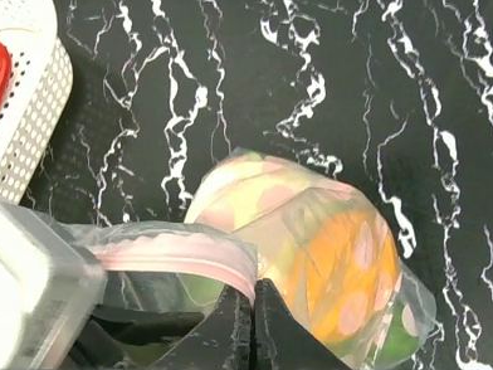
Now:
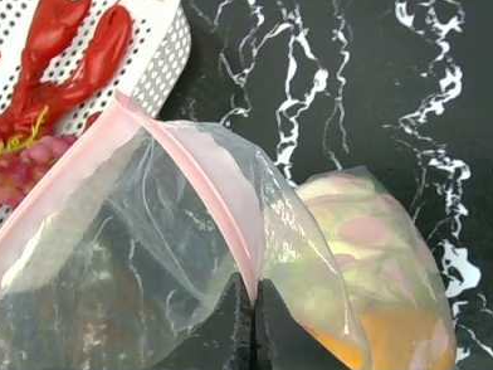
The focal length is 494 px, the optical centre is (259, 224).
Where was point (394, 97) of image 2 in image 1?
[269, 106]
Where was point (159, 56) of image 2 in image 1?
[42, 87]
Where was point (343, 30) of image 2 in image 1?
[217, 50]
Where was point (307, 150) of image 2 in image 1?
[197, 162]
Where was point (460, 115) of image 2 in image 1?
[328, 116]
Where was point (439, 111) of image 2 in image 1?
[309, 115]
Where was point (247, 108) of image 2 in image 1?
[135, 129]
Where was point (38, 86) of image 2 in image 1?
out of view
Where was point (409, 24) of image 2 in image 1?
[274, 40]
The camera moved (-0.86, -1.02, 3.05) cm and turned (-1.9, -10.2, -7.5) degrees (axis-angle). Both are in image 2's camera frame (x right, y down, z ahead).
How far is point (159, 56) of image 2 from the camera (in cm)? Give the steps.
Match in image 1: (42, 87)
Lens distortion: small
Corrected for the turn = (42, 87) rotated by (1.9, 10.2, 7.5) degrees = (158, 57)
Shift in x = 158 - 159 = -1 px, too small to triangulate
Depth by eye ≈ 39.1 cm
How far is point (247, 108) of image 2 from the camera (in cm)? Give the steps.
Match in image 1: (135, 129)
Lens distortion: small
Corrected for the turn = (135, 129) rotated by (1.9, 10.2, 7.5) degrees = (239, 105)
Shift in x = 239 - 247 = -8 px, too small to triangulate
Depth by eye ≈ 43.9 cm
